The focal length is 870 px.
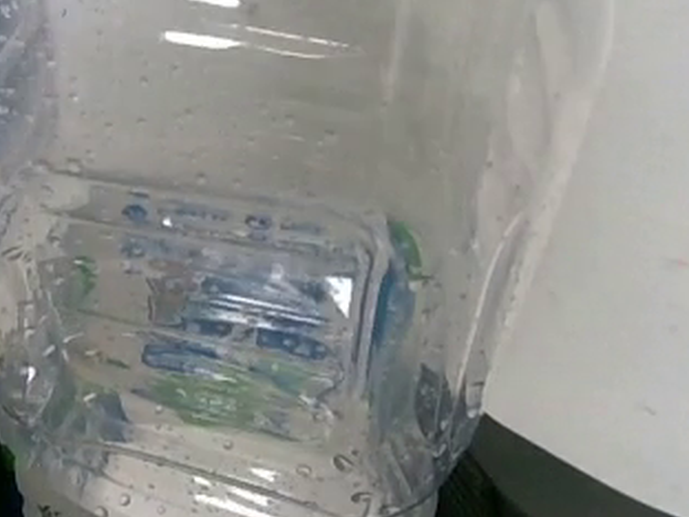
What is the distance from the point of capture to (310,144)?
20.5 centimetres

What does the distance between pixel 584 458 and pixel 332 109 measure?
14.7 cm

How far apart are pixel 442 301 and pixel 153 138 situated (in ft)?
0.34

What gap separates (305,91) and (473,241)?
6.6 centimetres

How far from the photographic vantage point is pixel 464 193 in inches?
9.07

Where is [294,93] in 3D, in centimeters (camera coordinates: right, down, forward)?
(-1.2, -3.8, 20.2)

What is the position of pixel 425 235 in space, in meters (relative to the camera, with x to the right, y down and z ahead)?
(0.021, -0.006, 0.235)

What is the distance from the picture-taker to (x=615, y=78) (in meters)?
0.21

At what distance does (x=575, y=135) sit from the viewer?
0.726ft

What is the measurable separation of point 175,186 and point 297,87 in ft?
0.14

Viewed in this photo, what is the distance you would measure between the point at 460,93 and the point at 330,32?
36 mm

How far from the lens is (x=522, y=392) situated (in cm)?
27.0

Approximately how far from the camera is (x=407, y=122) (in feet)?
0.71

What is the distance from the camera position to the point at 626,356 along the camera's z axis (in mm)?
259

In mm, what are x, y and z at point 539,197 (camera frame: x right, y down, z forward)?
(50, -16, 231)

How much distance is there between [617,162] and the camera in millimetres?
225

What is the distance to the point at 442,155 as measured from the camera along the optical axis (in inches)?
8.80

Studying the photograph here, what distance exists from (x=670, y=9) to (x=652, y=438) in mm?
135
